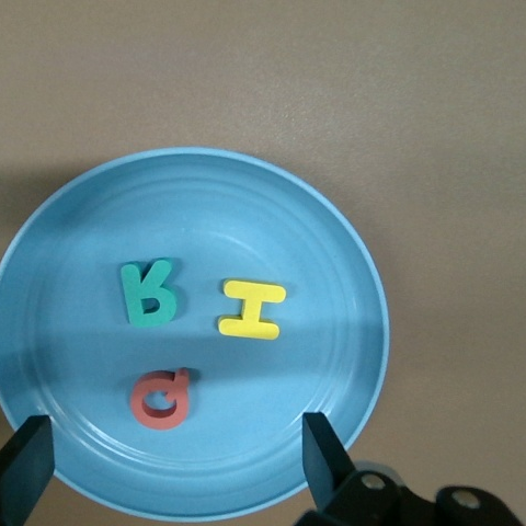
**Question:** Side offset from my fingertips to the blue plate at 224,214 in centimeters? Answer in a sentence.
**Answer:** Lining my fingers up with the blue plate at 224,214 takes a sideways move of 2.0 cm right.

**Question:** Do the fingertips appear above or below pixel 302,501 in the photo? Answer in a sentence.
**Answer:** In the photo, the fingertips are above pixel 302,501.

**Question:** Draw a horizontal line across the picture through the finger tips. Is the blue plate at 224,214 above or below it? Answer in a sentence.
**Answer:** The blue plate at 224,214 appears above the finger tips in the picture.

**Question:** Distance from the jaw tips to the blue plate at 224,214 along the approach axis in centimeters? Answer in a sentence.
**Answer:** For the fingertips to be even with the blue plate at 224,214, the arm must advance 5.6 cm.

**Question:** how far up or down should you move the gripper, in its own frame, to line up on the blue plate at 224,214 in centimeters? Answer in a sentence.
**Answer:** In the gripper's frame, the blue plate at 224,214 sits relative to its pointing line, up or down, at 7.9 cm up.

